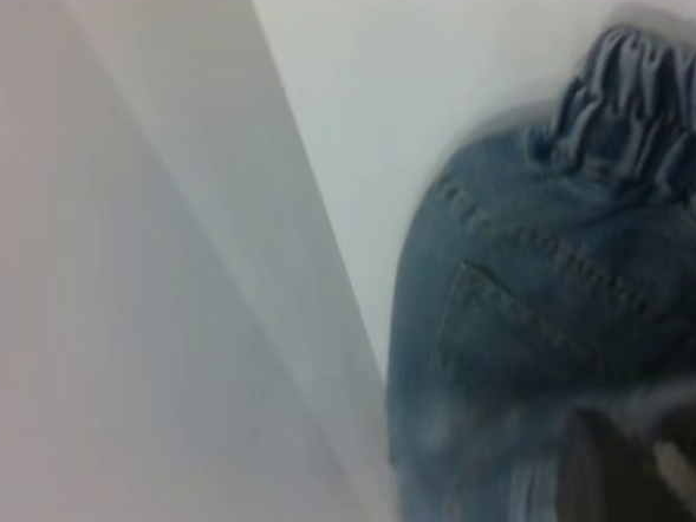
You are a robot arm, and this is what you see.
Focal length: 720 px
The back pocket at 513,317 nearer to the lens than pixel 619,467? Write 1 for yes and 0 for no.
Answer: 0
How far is pixel 606,39 from me, looking through this camera? Roughly is fine.
Answer: about 197 millimetres
If you stretched a string from pixel 550,313 straight to the back pocket at 513,317, how long would it be? Roughly is fine.
Answer: about 21 millimetres
Looking at this photo, would you say pixel 223,484 is nearer to the camera than pixel 111,56? Write 1 for yes and 0 for no.
Answer: 0
Quick one: pixel 539,119 or pixel 550,313, which is farther out from the camera?
Answer: pixel 550,313
Depth to pixel 531,8, please. Roughly is fine.
Answer: about 203 millimetres
Q: distance between pixel 531,8 and pixel 539,119? Roughly is fine.
Answer: about 40 millimetres
